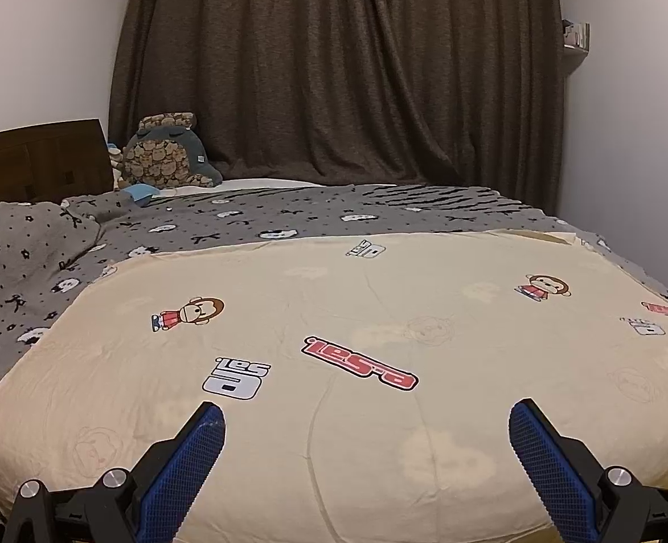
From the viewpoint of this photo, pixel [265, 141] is 1.695 m away.
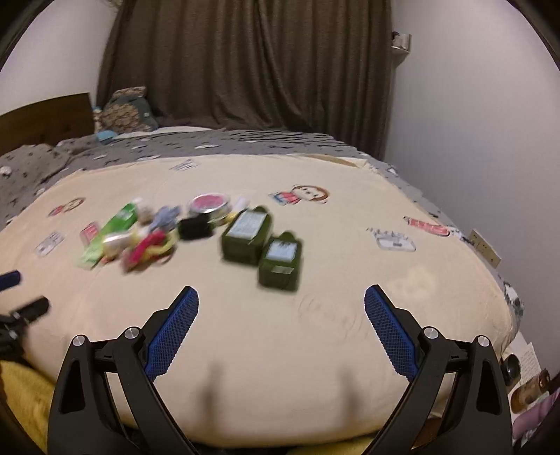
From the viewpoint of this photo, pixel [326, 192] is 0.439 m away.
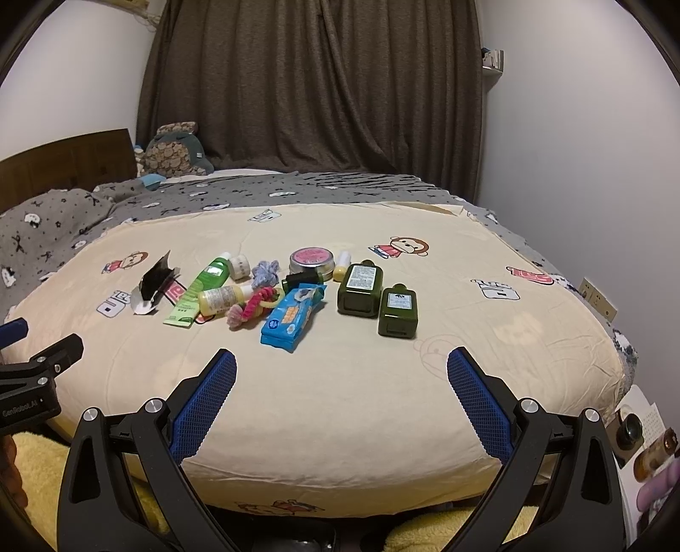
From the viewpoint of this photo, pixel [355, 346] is 0.262 m away.
